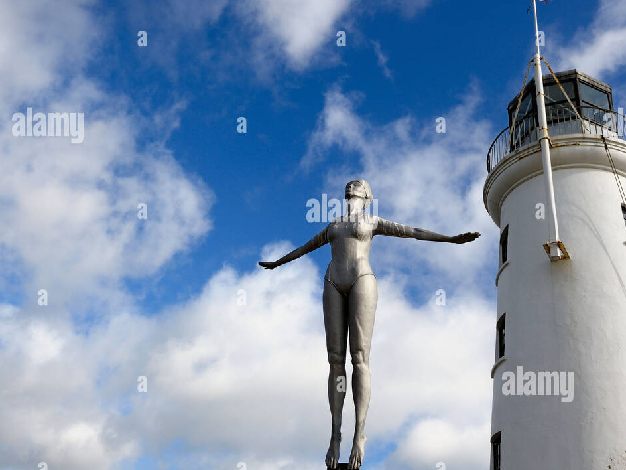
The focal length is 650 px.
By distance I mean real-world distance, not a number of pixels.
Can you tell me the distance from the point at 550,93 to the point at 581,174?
4391 mm

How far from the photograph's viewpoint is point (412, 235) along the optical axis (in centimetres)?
829

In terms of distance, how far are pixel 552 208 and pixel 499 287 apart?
298cm

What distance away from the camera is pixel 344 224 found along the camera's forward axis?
8.39 m

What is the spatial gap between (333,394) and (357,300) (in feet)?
3.77

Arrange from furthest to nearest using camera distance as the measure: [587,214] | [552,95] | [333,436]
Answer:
1. [552,95]
2. [587,214]
3. [333,436]

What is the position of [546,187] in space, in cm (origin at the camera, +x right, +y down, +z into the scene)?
(663, -134, 1814)

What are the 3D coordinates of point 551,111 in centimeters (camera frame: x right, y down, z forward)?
(782, -403, 2100)

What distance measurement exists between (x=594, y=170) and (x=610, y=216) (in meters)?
1.69

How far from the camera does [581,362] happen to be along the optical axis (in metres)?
15.6

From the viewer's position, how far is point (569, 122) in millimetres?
20569

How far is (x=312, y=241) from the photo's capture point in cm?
874

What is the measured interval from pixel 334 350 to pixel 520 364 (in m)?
10.3

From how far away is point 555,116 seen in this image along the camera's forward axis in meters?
20.9

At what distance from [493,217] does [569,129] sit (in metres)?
3.67

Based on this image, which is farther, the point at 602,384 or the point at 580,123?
the point at 580,123

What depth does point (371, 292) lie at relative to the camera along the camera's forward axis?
7.89m

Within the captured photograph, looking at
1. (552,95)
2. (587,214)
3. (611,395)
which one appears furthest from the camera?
(552,95)

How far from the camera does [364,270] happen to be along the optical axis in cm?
804

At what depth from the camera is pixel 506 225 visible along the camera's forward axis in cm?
1991

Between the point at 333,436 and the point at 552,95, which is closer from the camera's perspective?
the point at 333,436

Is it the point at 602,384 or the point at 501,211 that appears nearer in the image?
the point at 602,384

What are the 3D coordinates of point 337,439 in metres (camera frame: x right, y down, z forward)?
(0.29, 2.33, 7.38)
